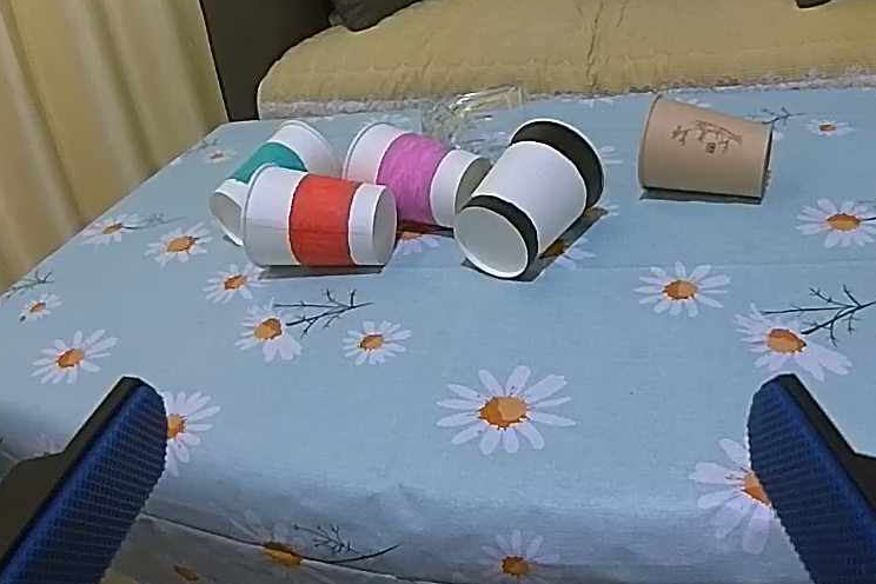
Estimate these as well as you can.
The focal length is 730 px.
<question>Turning the image 90 degrees counterclockwise, in which half would the brown cup at (703, 148) land, top or bottom?</question>
<answer>top</answer>
<question>If the wrist camera were aimed at the black-banded cup at (532, 198), which way should it pan to aim at the red cup at (320, 219), left or right?</question>
<answer>left</answer>
<question>If a crop mistakenly cut the brown cup at (703, 148) out of the photo, which half was removed, left or right?</question>
<answer>right</answer>
<question>If this image were projected onto a thin translucent screen, which side of the red cup at (320, 219) would the black-banded cup at (532, 198) seem to be on, left or right, to someone standing beside the projector?</question>
<answer>right</answer>
